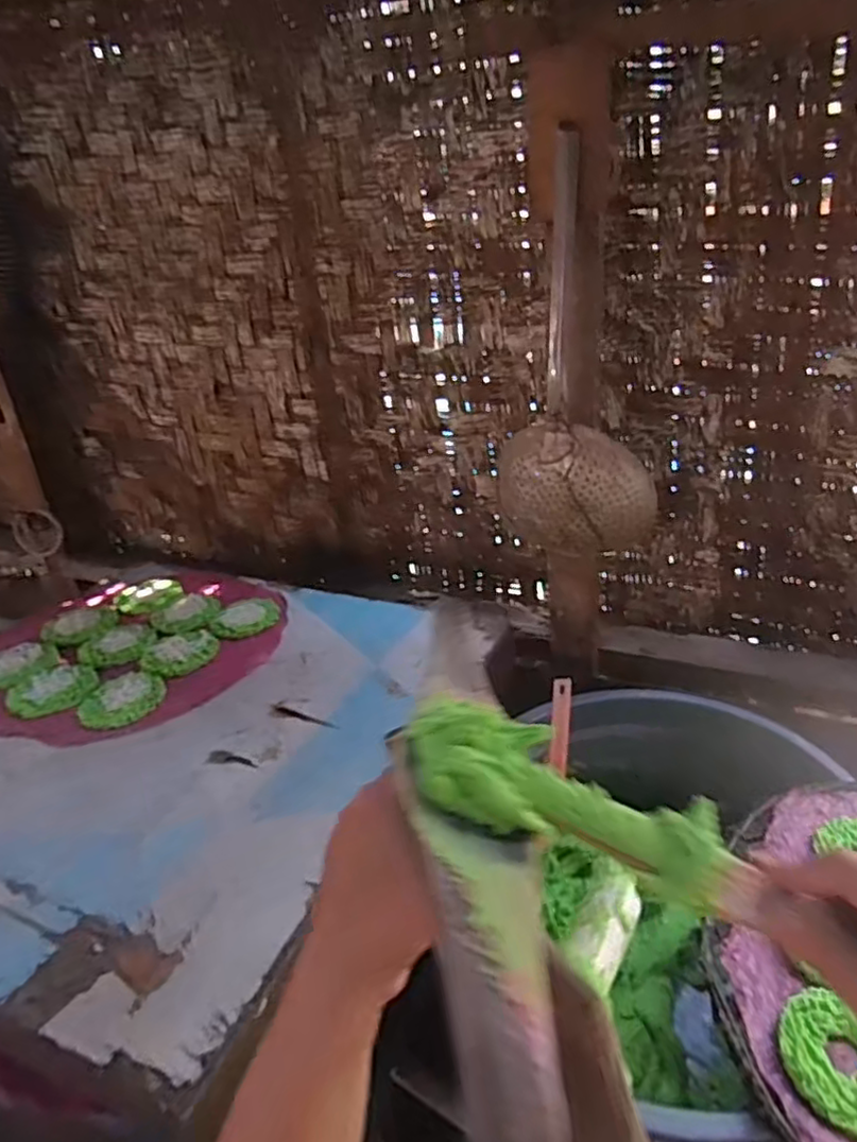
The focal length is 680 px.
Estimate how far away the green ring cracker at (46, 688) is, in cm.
73.7
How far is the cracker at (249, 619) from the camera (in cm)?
85.9
